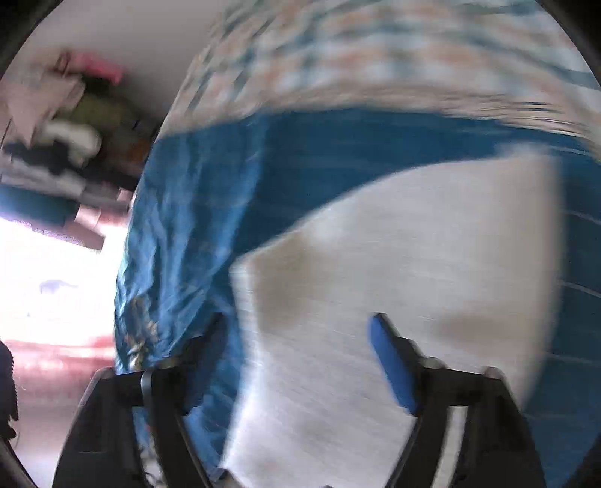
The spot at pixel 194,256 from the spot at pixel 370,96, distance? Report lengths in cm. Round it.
34
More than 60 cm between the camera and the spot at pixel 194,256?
no
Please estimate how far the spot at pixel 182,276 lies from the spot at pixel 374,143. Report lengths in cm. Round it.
34
